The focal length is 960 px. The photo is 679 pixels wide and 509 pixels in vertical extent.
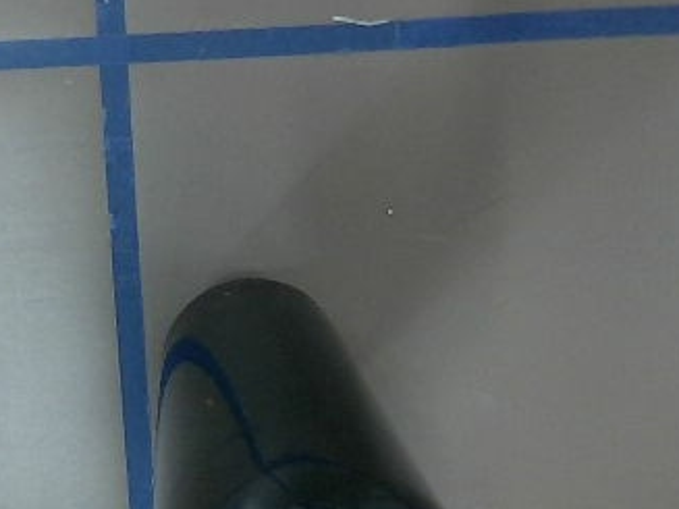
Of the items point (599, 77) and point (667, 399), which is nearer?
point (599, 77)

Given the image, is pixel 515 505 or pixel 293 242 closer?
pixel 293 242

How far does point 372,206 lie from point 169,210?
2.87 inches

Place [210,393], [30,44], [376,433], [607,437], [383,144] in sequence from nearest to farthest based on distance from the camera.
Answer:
1. [376,433]
2. [210,393]
3. [30,44]
4. [383,144]
5. [607,437]

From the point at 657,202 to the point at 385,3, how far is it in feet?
0.401

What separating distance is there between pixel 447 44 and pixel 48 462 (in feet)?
0.687

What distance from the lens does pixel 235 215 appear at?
34.1 cm

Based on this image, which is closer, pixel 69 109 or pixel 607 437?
pixel 69 109

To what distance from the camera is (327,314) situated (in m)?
0.352

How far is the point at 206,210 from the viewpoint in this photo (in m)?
0.339

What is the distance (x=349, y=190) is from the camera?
345mm

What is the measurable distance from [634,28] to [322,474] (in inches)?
8.87

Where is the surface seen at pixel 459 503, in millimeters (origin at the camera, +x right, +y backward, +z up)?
(45, -376, -95)

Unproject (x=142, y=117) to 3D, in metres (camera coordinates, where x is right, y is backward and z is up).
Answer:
(-0.069, -0.330, 0.048)

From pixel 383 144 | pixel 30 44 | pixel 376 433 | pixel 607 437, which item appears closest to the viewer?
pixel 376 433

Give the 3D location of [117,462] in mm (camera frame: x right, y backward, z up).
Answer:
(-83, -353, -78)

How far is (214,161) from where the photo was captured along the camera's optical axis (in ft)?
1.104

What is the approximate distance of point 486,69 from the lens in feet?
1.130

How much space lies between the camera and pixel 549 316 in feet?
1.199

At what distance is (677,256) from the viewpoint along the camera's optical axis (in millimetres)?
368

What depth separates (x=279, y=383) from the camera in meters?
0.244

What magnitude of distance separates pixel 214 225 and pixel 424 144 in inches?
3.14

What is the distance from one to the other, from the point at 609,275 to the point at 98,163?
190mm
